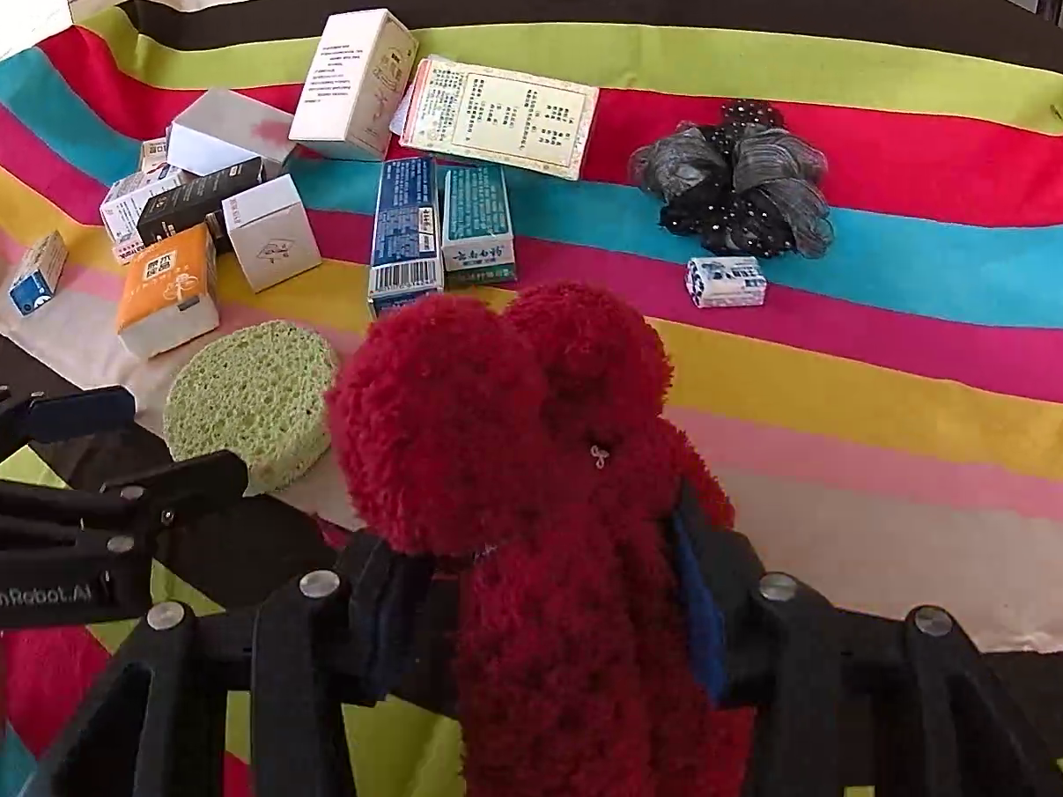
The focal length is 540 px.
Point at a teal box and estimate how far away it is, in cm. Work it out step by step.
Pixel: (476, 234)
Edges: (442, 226), (510, 220)
Size in the image = sqrt((510 - 442)**2 + (226 - 220)**2) = 68 px
Actual size ~ 3.0 cm
Distance = focal length * actual size / size in the image = 540 * 3.0 / 68 = 23.8 cm
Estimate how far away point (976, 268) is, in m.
0.219
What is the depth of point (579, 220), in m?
0.270
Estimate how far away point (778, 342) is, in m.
0.208
